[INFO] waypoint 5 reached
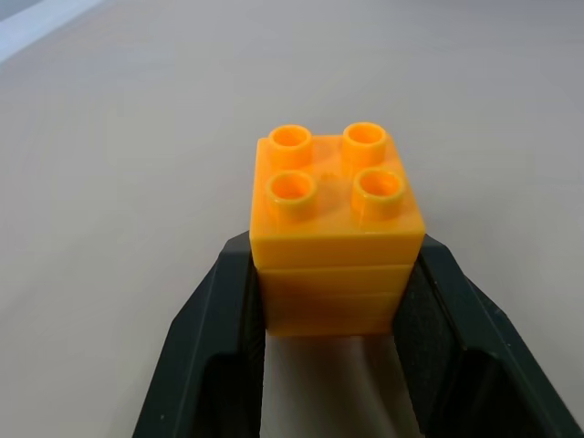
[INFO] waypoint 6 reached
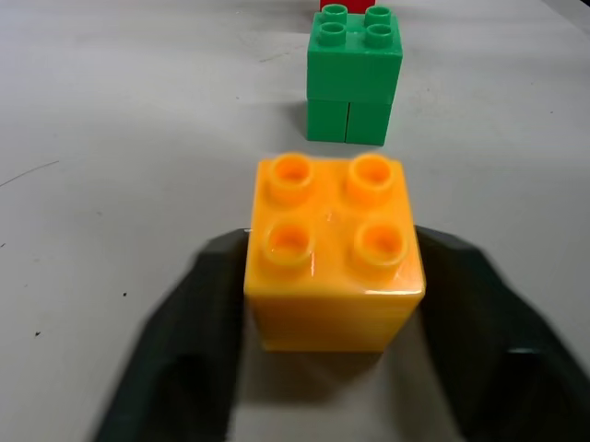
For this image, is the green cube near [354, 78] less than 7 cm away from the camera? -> No
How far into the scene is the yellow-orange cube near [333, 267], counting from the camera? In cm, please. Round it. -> 7
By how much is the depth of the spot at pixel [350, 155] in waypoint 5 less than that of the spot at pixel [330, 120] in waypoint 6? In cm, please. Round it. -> 6
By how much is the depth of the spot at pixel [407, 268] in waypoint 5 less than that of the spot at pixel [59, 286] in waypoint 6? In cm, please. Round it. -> 3
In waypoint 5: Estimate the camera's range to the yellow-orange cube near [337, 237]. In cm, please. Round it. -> 6
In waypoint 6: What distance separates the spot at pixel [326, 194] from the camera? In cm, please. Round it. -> 8
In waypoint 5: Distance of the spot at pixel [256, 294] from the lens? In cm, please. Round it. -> 7
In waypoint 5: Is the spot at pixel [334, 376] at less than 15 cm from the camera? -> Yes
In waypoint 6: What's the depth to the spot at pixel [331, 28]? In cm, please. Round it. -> 12
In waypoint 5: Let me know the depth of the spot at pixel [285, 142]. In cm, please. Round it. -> 8
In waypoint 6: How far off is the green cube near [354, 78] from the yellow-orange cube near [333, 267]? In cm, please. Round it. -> 8
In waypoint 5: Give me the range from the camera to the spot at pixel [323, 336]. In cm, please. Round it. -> 8
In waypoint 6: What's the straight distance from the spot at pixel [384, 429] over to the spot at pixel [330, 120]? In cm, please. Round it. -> 10
